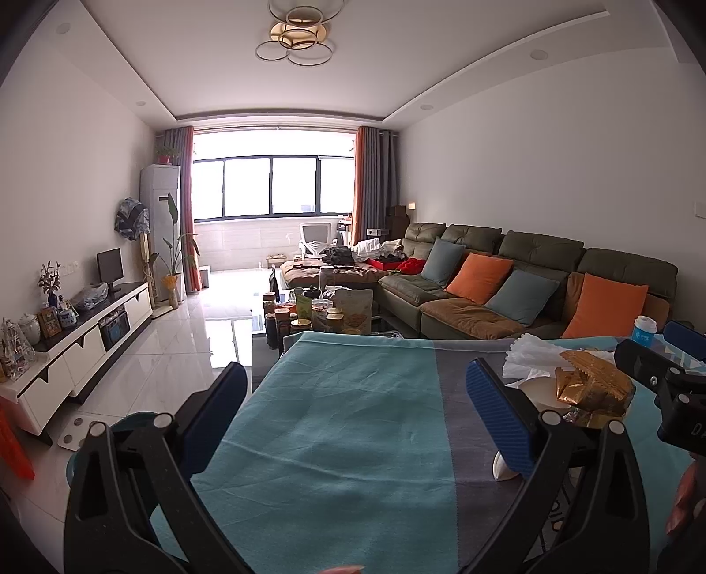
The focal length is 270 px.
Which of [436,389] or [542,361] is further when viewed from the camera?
[436,389]

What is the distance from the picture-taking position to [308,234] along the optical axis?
3.959 m

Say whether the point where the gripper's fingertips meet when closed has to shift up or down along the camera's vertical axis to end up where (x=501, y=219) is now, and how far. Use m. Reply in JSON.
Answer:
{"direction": "up", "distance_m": 0.621}

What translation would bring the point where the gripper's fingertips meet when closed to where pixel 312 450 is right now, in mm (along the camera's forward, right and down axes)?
(83, -40, 117)

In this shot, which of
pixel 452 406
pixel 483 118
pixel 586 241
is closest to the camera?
pixel 452 406

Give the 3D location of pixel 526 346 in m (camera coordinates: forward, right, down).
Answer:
(0.199, 0.148, 0.053)

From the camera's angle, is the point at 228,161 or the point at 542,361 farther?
the point at 228,161

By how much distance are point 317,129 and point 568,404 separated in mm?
4198

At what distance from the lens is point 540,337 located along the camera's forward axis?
1.155m

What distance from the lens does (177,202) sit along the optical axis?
107.42 inches

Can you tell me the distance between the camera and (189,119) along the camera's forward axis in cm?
258.7

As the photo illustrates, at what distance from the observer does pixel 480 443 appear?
0.709 ft

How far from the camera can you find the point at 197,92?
200.7cm

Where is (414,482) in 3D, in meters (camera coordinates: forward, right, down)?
(0.178, 0.049, 0.164)

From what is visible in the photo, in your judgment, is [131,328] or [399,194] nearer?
[131,328]

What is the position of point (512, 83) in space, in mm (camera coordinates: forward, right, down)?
(1647, 1427, -1846)

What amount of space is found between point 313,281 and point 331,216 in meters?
2.979

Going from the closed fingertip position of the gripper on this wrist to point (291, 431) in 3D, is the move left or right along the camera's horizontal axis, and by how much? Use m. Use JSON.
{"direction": "left", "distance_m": 0.064}

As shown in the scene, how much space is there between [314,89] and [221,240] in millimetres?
3086

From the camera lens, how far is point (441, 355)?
1.285 feet

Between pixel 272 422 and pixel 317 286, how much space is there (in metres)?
2.014

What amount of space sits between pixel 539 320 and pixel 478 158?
5.811 feet

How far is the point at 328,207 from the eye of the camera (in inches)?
193.87

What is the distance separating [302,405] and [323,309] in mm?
932

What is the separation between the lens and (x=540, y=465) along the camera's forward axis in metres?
0.045

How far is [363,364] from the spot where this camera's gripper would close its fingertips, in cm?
25.3

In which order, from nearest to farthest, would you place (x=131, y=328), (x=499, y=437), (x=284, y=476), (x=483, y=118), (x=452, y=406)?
1. (x=499, y=437)
2. (x=284, y=476)
3. (x=452, y=406)
4. (x=131, y=328)
5. (x=483, y=118)
